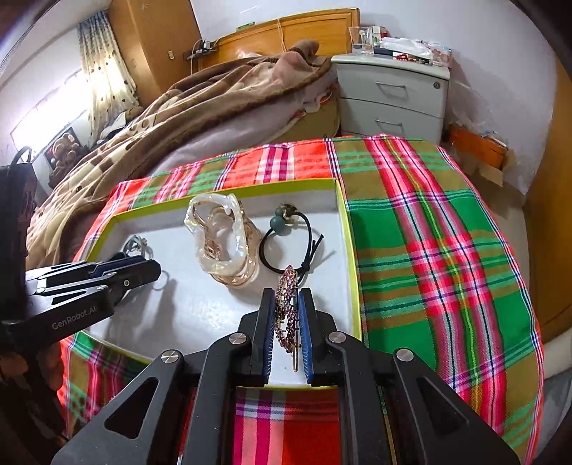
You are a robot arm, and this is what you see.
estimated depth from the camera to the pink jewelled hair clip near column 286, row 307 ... 11.1 centimetres
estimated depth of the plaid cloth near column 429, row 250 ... 15.0 centimetres
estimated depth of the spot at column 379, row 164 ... 22.6 centimetres
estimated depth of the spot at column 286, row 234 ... 18.7 centimetres
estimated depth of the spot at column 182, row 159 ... 45.2 centimetres
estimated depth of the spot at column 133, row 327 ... 15.4 centimetres
